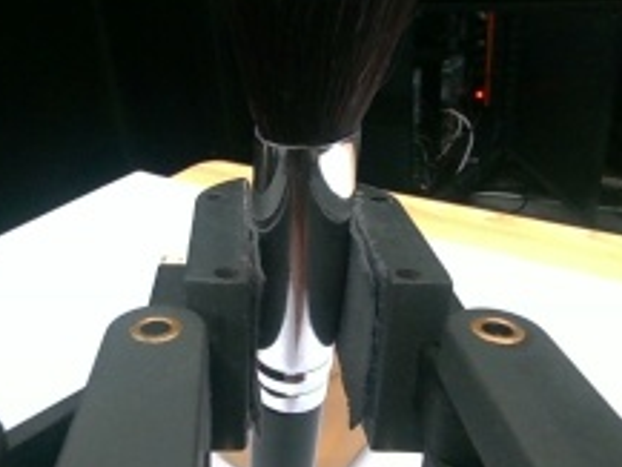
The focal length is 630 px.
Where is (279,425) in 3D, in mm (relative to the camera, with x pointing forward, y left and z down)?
(108, 6, 33)

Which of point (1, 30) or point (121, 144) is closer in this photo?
point (1, 30)

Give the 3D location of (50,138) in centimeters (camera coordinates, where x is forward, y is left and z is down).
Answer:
(123.2, 53.9, -19.6)

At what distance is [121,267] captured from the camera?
0.450 m

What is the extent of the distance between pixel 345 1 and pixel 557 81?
1.702 meters

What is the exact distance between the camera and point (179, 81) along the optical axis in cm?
150.3

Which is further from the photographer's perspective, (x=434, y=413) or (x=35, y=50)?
(x=35, y=50)

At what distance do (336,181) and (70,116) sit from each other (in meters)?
1.307

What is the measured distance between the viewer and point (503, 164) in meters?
1.949

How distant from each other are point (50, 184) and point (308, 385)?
128.4cm

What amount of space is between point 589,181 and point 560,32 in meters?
0.370

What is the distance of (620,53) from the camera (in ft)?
4.833

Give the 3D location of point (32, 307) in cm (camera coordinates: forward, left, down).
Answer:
(40.6, 18.9, 5.1)

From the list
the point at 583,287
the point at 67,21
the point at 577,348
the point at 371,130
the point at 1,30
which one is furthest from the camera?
the point at 371,130

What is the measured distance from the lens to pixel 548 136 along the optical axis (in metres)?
1.683

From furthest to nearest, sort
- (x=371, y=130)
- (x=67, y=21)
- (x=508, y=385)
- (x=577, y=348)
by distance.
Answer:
1. (x=371, y=130)
2. (x=67, y=21)
3. (x=577, y=348)
4. (x=508, y=385)

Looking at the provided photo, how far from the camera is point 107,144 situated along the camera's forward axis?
136.1 cm

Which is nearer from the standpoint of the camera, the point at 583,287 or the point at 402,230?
the point at 402,230

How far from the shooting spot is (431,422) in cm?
8.1

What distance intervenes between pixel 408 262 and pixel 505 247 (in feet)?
1.315

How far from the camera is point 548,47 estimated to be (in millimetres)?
1620

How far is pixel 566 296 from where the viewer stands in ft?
1.224
